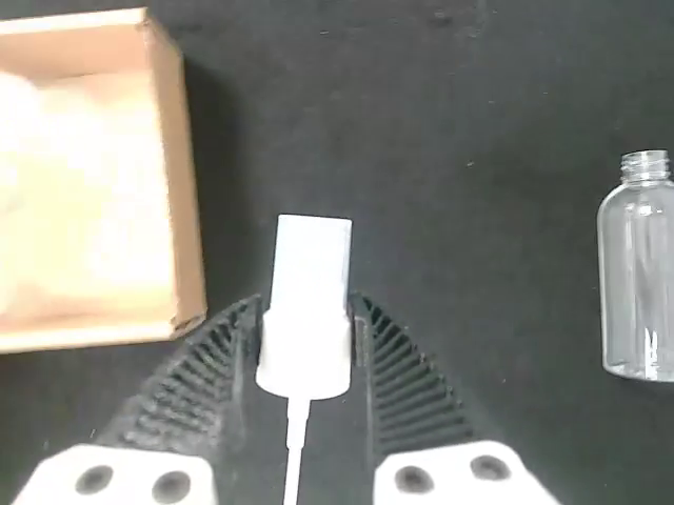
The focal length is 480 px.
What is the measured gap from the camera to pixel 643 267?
0.23 metres

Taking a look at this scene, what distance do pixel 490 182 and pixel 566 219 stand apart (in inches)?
1.78

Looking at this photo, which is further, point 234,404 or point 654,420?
point 654,420

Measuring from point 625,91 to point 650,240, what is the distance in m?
0.09

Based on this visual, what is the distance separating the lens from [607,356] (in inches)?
9.88

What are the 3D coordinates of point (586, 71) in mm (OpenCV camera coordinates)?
(139, -95, 260)

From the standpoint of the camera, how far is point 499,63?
0.863 feet

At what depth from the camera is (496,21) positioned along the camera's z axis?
0.864 feet

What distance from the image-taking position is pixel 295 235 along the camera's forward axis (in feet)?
0.41

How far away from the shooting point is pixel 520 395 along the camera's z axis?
0.27 metres

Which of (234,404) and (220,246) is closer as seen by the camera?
(234,404)

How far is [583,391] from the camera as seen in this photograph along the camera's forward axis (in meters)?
0.26

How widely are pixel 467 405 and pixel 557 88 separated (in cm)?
22.8

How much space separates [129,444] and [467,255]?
21.6cm

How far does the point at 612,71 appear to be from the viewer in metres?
0.26

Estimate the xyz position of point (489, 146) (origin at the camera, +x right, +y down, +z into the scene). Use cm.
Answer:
(8.7, -5.5, 26.3)

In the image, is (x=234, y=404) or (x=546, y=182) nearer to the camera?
(x=234, y=404)

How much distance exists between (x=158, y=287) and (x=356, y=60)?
0.555 feet

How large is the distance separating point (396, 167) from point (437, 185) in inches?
0.98

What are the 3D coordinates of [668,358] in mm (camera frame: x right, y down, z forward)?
(161, 53, 227)

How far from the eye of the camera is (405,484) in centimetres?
7.5
